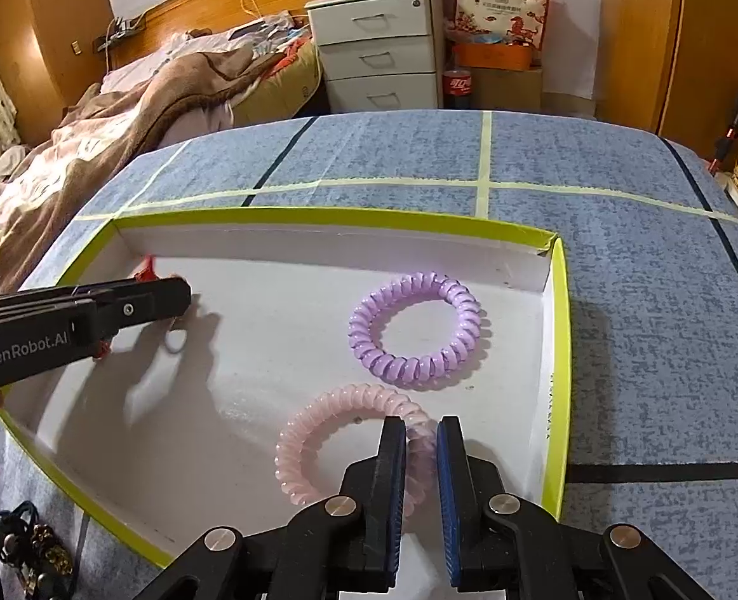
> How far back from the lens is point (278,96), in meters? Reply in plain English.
From the viewpoint of this photo, point (278,96) is 1.028 meters away.
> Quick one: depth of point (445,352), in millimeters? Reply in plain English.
Point (445,352) sits 139 millimeters from the camera.
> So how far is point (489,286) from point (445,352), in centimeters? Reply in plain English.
The 3D distance between point (489,286) and point (445,352) comes to 4.3 centimeters.
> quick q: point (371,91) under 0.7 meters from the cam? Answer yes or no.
no
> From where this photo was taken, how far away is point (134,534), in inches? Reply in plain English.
The camera sees point (134,534) at a depth of 3.7 inches.
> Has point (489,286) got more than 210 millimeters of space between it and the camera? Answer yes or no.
no
